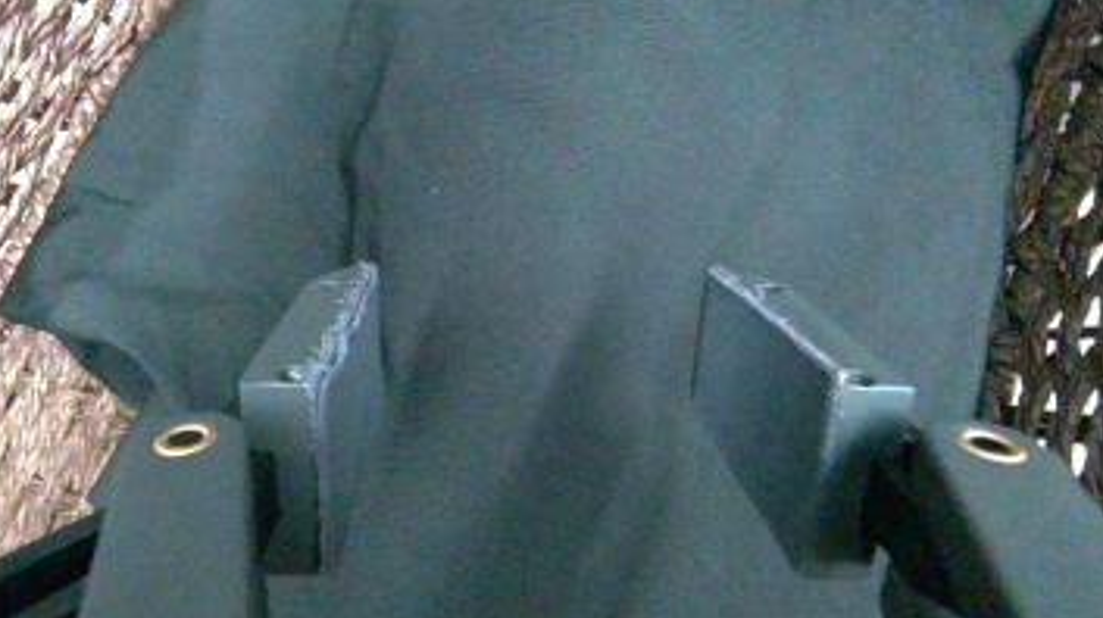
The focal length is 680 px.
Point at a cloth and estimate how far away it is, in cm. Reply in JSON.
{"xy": [548, 101], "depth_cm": 13.0}
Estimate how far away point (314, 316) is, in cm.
8.6
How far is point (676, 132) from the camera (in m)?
0.134
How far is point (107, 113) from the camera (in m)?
0.170
